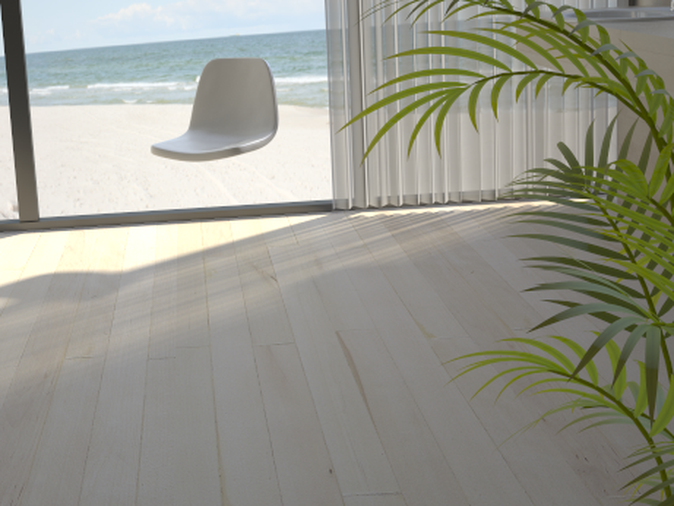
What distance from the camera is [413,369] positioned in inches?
131

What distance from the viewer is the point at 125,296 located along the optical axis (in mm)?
4122

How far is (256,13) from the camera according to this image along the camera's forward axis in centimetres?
1517

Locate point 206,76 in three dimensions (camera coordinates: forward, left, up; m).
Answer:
(4.88, 0.49, 0.67)

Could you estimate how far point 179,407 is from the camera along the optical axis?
309 centimetres

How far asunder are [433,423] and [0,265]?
7.27 feet

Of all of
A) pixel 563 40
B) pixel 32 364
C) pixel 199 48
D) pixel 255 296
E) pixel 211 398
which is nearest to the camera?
pixel 563 40

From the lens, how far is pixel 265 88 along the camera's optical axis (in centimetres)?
479

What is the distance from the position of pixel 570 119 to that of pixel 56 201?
10980mm

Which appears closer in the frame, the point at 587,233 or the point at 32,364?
the point at 587,233

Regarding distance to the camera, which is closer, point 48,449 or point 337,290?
point 48,449

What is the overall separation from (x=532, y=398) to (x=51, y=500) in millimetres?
1155

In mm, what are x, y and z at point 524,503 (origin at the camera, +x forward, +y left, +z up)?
(2517, -353, -476)

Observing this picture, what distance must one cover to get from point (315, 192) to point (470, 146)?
10.5 metres

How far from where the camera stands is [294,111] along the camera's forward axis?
50.7 ft

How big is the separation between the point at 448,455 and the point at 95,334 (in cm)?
135

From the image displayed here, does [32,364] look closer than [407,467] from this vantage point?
No

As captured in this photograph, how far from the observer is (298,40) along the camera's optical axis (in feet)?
50.0

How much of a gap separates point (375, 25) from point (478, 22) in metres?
0.42

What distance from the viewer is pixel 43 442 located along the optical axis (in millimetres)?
2892

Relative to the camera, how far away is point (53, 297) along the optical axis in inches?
163

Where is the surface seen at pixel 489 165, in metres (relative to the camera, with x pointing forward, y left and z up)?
(5.23, -0.60, 0.35)

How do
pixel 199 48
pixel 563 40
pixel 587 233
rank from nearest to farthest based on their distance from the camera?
pixel 563 40, pixel 587 233, pixel 199 48
